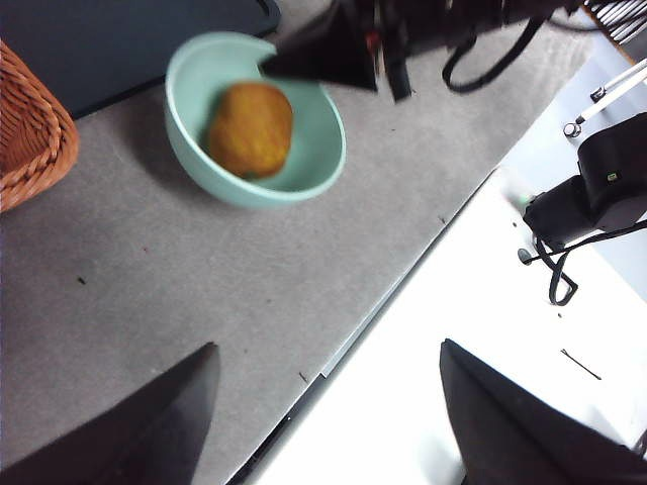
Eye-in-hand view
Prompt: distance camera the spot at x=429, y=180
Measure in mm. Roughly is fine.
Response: 471 mm from the camera.

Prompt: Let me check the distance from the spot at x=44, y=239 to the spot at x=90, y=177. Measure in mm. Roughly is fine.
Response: Just about 53 mm.

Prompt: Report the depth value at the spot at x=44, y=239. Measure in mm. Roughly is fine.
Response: Roughly 285 mm from the viewpoint.

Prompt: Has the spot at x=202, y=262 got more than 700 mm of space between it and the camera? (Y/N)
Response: N.

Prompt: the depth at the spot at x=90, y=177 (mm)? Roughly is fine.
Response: The depth is 312 mm.

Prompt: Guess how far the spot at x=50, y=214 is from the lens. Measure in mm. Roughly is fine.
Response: I'd say 292 mm.

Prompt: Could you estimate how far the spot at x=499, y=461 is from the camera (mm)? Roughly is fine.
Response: Its depth is about 87 mm.

